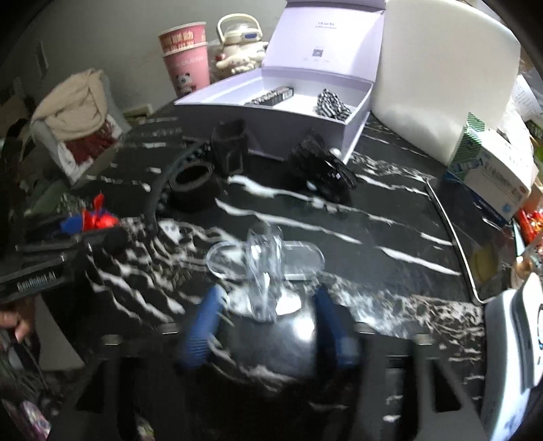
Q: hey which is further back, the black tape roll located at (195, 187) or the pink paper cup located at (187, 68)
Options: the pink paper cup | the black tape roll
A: the pink paper cup
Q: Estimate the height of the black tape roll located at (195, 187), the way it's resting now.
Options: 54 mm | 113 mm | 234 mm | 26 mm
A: 26 mm
